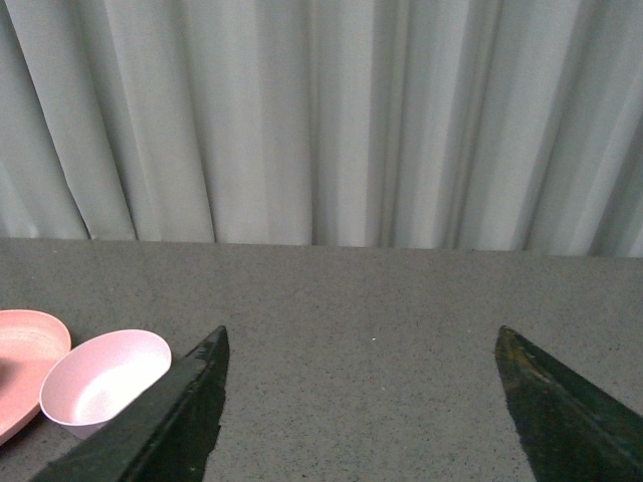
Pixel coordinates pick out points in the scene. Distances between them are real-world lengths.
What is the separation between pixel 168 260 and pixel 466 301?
0.481 metres

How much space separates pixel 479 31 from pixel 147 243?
63.7 centimetres

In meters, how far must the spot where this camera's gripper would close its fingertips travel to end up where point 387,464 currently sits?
0.326

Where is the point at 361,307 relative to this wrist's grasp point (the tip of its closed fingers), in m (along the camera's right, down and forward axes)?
(0.047, 0.064, 0.462)

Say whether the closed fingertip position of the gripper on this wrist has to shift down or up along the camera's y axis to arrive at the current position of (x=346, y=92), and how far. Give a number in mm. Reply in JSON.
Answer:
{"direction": "up", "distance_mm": 249}

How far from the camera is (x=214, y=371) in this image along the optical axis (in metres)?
0.087

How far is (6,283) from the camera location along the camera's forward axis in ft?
2.029

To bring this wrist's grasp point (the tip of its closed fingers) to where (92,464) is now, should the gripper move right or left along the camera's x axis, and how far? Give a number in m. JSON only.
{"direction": "left", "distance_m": 0.042}

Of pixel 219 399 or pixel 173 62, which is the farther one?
pixel 173 62

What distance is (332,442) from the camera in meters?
0.385

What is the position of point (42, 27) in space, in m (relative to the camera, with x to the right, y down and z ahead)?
(-0.371, -0.291, 0.528)

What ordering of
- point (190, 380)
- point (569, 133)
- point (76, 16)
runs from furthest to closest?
point (569, 133) → point (76, 16) → point (190, 380)

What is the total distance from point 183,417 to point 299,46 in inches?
22.69

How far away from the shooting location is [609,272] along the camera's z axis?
639mm

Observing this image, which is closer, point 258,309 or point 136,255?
point 258,309

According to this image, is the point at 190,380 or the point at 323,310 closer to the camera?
the point at 190,380

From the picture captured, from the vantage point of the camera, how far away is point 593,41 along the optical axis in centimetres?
56.3

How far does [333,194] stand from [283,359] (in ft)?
1.032

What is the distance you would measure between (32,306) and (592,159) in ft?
2.856

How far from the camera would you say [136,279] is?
62.5 centimetres

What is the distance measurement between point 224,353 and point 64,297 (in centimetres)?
60.8

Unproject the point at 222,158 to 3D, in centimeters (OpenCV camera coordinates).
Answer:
(-16.1, -14.2, 64.8)

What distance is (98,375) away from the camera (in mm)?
436

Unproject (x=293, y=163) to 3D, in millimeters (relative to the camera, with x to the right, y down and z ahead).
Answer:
(-45, -133, 641)

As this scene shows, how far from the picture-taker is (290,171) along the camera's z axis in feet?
2.123

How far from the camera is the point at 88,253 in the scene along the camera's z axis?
2.282 feet

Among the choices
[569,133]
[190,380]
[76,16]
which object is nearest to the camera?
[190,380]
